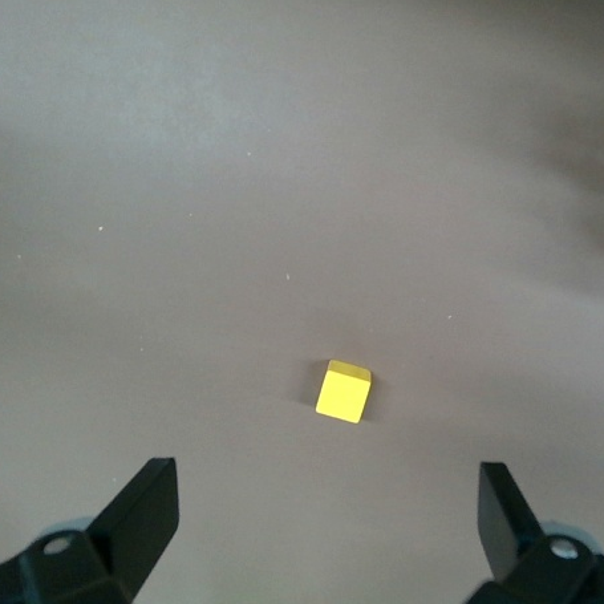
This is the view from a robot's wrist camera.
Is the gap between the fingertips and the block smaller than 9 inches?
No
